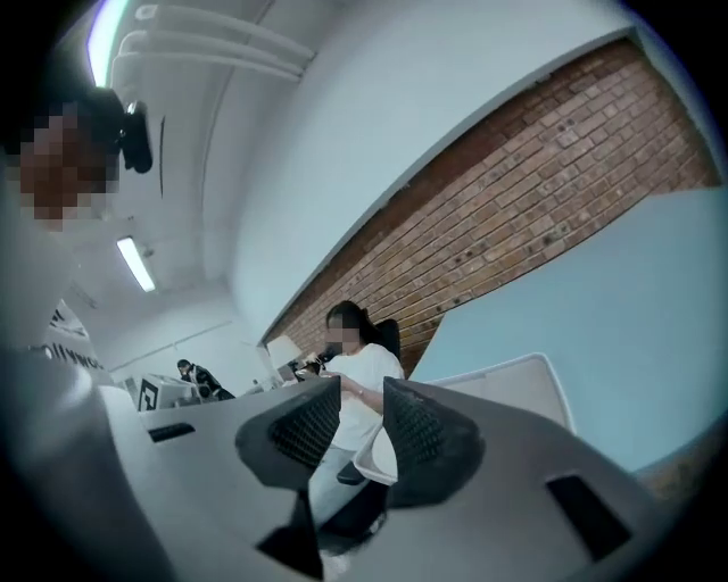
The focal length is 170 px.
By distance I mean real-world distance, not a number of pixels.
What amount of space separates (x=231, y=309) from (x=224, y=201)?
7.166 ft

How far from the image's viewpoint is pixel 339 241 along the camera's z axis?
103.3 centimetres

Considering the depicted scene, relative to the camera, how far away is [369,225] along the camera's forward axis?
1012 mm

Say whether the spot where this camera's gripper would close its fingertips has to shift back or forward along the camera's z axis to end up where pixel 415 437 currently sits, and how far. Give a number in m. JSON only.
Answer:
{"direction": "back", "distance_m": 0.039}

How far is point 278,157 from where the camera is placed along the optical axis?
1.102 m

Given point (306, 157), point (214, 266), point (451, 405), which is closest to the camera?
point (451, 405)

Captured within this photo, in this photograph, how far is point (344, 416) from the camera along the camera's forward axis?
61.9 centimetres

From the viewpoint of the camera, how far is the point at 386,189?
2.452ft

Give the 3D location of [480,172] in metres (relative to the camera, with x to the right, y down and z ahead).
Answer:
(0.526, -0.554, 0.585)

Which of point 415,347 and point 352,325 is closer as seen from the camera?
point 352,325

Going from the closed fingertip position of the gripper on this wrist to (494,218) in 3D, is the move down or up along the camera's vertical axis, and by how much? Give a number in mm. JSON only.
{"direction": "up", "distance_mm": 395}

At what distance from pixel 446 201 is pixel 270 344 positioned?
4.277 feet

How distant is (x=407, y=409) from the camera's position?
0.078m

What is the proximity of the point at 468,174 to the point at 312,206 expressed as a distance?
3.057 ft

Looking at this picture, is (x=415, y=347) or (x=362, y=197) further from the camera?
(x=415, y=347)

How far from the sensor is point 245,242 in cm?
186.2

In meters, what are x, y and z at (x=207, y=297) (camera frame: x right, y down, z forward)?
(-3.207, 0.040, 2.822)

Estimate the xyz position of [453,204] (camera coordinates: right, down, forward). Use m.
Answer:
(0.427, -0.435, 0.708)

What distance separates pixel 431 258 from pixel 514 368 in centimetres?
70.2

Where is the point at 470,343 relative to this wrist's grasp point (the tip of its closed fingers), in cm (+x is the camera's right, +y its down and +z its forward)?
(32.6, 9.3, 34.9)

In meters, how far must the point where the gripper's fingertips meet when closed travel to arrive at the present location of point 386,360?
0.665

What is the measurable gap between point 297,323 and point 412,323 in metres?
1.394

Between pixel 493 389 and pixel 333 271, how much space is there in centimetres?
121.4

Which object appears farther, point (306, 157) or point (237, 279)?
point (237, 279)

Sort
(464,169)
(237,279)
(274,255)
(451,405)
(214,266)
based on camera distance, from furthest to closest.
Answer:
(214,266) → (237,279) → (274,255) → (464,169) → (451,405)

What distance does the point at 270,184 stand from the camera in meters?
1.253

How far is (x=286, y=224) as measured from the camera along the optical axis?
1.276 metres
